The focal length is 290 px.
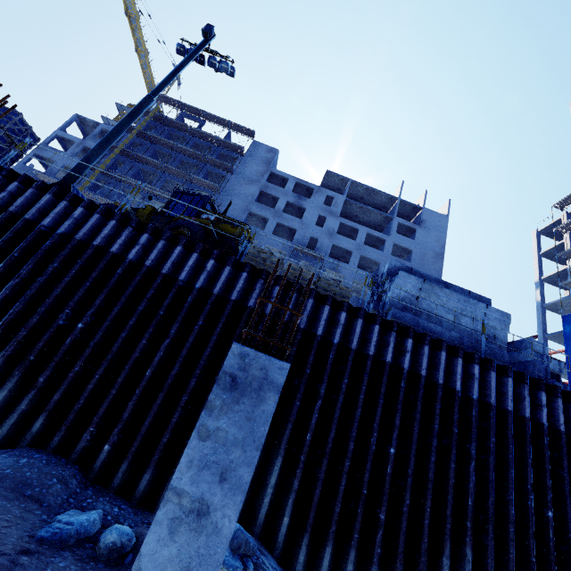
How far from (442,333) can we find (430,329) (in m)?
0.39

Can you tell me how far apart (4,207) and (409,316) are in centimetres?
1217

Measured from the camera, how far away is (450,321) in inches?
347

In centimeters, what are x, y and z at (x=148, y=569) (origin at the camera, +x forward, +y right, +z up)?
(207, -99, -206)

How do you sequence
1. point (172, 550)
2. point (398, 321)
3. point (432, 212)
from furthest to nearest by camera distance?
point (432, 212), point (398, 321), point (172, 550)

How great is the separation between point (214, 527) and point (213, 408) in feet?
2.82

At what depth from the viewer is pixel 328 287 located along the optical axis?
959cm

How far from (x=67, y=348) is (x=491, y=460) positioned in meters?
10.5

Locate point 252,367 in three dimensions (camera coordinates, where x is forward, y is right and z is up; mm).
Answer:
(2756, -323, -788)

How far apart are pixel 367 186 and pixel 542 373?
130 ft

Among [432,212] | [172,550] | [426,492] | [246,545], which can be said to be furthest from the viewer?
[432,212]

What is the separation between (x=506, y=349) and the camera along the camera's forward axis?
362 inches

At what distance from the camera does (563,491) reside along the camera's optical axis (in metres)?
7.03

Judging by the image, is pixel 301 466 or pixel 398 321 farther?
pixel 398 321

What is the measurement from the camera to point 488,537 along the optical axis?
6.34 m

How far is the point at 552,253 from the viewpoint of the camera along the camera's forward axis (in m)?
37.1

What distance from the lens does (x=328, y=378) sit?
7.25 meters

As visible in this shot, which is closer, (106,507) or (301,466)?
(106,507)

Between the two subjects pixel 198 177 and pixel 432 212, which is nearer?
pixel 198 177

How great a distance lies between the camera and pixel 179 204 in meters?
37.0

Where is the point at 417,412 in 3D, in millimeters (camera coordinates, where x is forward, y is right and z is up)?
(7219, 3327, -3215)

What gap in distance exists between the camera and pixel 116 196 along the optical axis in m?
37.0

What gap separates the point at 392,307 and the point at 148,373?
7.20 metres
